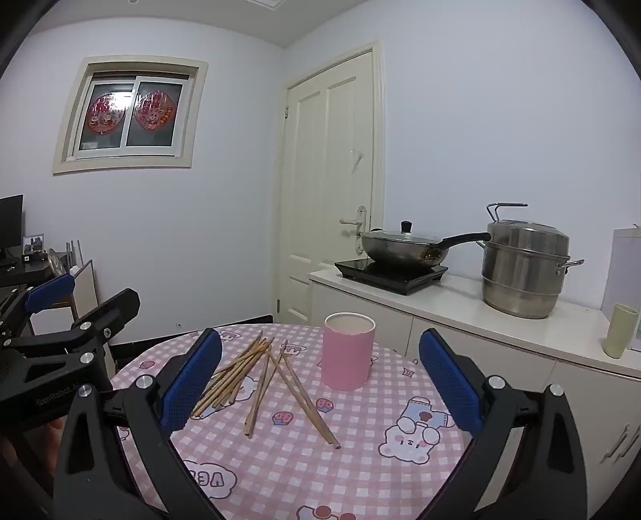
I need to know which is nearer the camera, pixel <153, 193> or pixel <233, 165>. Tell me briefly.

That would be pixel <153, 193>.

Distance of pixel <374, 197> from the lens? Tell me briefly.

1.19 m from the camera.

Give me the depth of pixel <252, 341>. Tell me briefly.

Roughly 0.50 m from the viewpoint.

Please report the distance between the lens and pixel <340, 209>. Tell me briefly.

Approximately 1.38 m.

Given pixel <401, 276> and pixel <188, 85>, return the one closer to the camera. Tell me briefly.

Pixel <401, 276>, I think.

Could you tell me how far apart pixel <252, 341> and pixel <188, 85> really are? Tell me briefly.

Best guess: 1.86 m.

